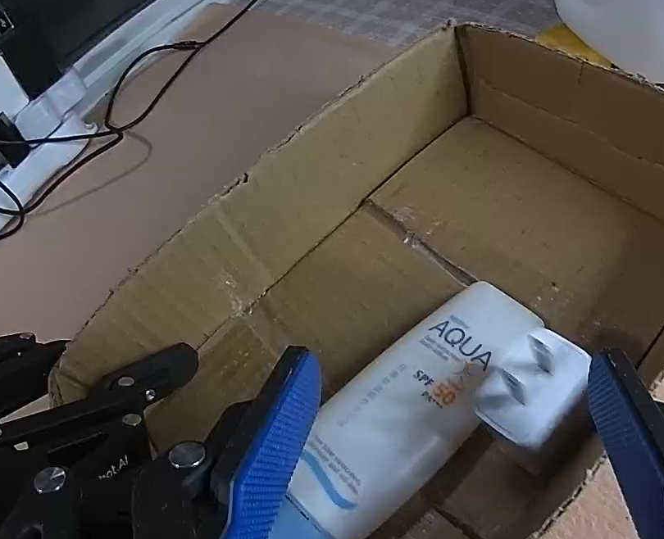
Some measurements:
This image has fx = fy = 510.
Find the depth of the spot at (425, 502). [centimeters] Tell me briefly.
From where the picture was taken, the spot at (425, 502) is about 17.3cm away.
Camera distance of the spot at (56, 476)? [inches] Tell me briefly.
The spot at (56, 476) sits 3.0in from the camera.
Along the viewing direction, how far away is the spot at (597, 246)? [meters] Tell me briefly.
Along the camera's viewing axis, the spot at (597, 246) is 0.200m out.
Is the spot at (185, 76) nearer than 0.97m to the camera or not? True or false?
True.
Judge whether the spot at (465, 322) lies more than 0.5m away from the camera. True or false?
False.
